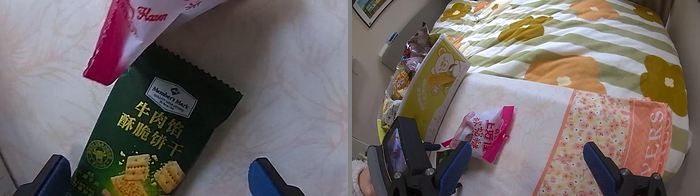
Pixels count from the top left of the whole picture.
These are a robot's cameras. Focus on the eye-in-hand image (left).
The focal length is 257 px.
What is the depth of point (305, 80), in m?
0.12
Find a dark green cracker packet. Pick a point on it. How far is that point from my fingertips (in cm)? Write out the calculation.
Where the fingertips would meet: at (159, 160), depth ~ 13.1 cm
Dark green cracker packet: at (152, 153), depth ~ 12.0 cm
Ahead = object depth - fingertip depth = 12.0 - 13.1 = -1.1 cm
Right of the fingertips ~ -0.4 cm
Down from the fingertips ~ -0.6 cm
Straight-line distance = sqrt(ahead**2 + right**2 + down**2) = sqrt((-1.1)**2 + (-0.4)**2 + (-0.6)**2) = 1.3 cm
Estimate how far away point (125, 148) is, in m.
0.12
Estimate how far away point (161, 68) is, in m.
0.12
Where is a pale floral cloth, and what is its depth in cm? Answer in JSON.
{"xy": [326, 94], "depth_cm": 12.0}
